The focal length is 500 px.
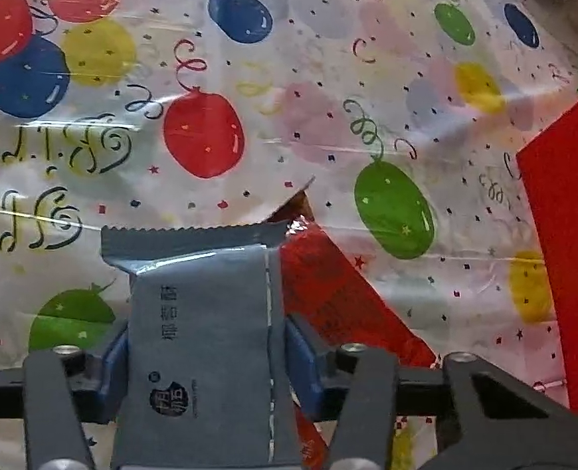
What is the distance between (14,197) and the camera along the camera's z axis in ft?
0.592

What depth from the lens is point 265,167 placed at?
0.231 m

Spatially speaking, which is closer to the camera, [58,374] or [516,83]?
[58,374]

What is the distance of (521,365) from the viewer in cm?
24.4

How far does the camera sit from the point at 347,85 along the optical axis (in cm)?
27.3

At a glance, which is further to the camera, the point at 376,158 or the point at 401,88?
the point at 401,88

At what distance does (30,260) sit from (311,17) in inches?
8.51

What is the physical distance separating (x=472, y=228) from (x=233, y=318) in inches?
6.93

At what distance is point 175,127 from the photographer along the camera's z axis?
22.2cm

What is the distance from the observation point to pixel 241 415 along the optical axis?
0.127 meters

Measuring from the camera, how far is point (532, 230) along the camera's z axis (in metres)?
0.286

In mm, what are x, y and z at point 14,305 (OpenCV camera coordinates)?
(-102, 28, 166)

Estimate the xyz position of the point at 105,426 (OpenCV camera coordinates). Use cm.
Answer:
(-6.4, 7.0, 16.1)

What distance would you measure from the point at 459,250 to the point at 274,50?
14.8 cm

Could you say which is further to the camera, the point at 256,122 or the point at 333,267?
the point at 256,122

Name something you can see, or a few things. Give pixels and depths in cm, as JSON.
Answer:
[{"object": "grey-blue snack packet", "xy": [202, 343], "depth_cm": 13.3}, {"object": "red snack packet", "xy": [339, 296], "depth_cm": 18.5}]

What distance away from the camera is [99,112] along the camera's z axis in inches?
8.30

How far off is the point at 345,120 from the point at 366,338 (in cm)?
12.4
